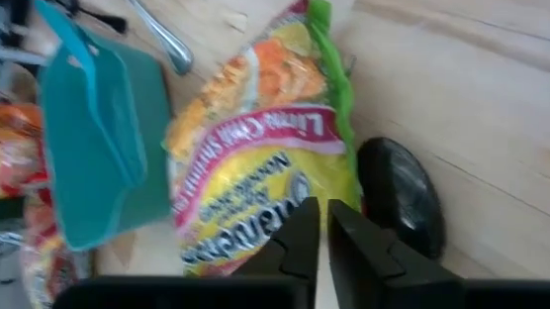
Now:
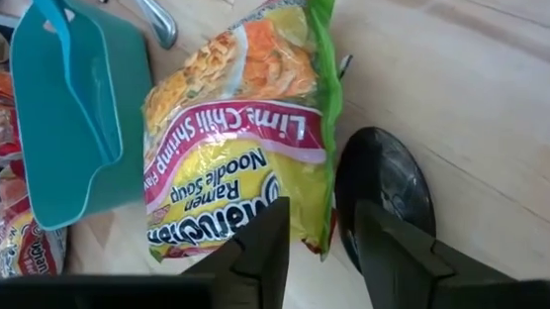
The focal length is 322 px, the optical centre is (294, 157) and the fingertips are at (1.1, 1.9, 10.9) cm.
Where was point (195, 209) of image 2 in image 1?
[228, 221]
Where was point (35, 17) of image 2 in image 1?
[63, 53]
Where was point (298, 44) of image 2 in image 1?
[304, 54]
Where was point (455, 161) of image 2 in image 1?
[460, 164]
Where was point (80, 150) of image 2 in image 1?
[105, 175]
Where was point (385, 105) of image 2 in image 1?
[390, 116]
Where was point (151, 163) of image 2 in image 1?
[180, 188]
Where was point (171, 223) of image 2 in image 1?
[205, 239]
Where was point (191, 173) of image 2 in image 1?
[219, 190]
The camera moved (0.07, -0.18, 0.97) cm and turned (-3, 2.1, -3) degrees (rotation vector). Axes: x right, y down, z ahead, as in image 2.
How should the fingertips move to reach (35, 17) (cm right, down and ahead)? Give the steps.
Match in image 1: (63, 53)
Lens distortion: small, but there's too little parallax to triangulate reliably
Estimated depth ≈ 23.4 cm
Right of the camera ≈ -19.1 cm
Down from the camera ≈ -10.3 cm
From the fingertips = (right, down, depth) - fingertips = (-19.1, -10.3, 23.4) - (1.1, 1.9, 10.9) = (-20.2, -12.2, 12.5) cm
Between the fingers? no
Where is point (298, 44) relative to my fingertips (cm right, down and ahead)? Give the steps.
Match in image 1: (304, 54)
Lens distortion: small
Without the rotation = (304, 54) rotated by (3, -2.1, 3) degrees = (298, 36)
Shift in y = 36 - 44 = -8 px, too small to triangulate
Estimated depth ≈ 13.0 cm
Right of the camera = (x - centre x) · depth / focal length = (298 - 294) · 13.0 / 322 = 0.2 cm
Down from the camera = (y - centre y) · depth / focal length = (44 - 157) · 13.0 / 322 = -4.6 cm
From the fingertips = (right, down, depth) - fingertips = (0.2, -4.6, 13.0) - (1.1, 1.9, 10.9) = (-0.9, -6.5, 2.1) cm
Between the fingers? no
